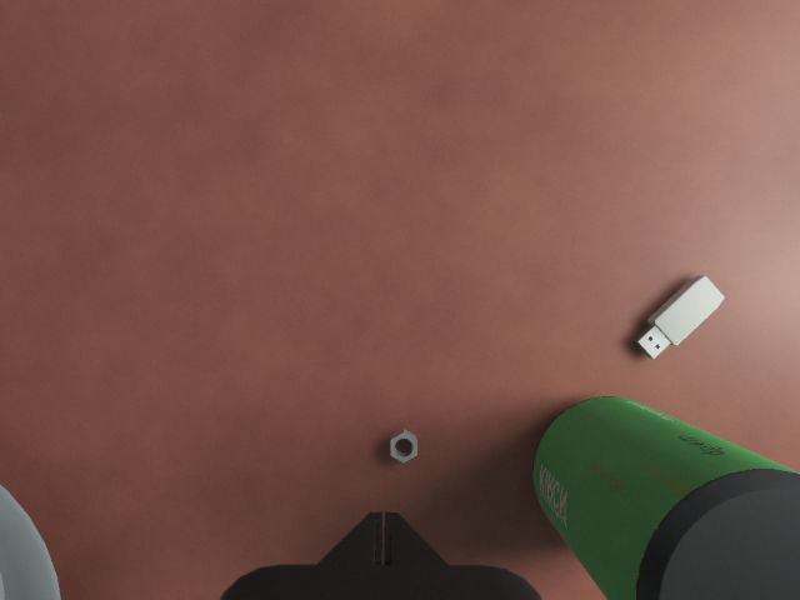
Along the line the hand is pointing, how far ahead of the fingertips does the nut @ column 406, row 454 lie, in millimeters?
about 94 mm
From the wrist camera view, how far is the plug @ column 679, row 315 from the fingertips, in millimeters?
about 179 mm
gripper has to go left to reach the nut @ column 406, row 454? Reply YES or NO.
NO
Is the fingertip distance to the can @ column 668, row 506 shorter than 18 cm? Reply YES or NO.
YES
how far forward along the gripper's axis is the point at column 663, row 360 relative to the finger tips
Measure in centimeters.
about 10.0 cm
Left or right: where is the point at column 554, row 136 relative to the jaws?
right
